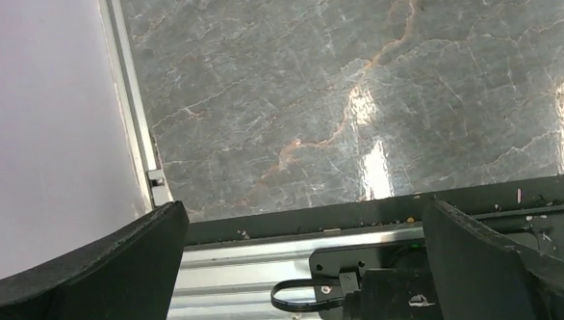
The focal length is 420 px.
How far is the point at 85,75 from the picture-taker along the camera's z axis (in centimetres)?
43.9

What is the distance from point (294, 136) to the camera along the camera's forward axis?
393mm

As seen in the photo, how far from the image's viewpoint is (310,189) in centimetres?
39.6

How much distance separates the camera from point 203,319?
452 mm

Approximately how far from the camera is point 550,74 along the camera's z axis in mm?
318

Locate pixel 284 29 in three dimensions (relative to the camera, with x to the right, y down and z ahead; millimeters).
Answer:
(3, -120, 381)

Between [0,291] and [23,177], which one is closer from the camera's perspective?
[0,291]

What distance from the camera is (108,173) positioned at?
1.487 feet

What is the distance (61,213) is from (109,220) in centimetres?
5.8

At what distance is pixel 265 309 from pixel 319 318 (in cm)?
5.6

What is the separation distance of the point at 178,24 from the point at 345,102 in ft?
0.598

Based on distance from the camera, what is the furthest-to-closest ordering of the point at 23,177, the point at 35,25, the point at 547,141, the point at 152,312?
the point at 35,25 → the point at 23,177 → the point at 547,141 → the point at 152,312

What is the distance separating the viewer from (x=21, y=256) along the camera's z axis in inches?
13.88

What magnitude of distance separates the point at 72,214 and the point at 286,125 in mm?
219

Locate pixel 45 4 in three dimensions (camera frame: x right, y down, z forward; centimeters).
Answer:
(-22.5, -14.9, 40.8)

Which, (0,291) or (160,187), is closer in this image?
(0,291)

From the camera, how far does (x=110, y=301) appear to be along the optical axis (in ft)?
0.307

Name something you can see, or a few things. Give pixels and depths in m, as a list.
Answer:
- metal rail [251, 266]: 0.426 m
- grey marbled worktop [423, 49]: 0.345 m
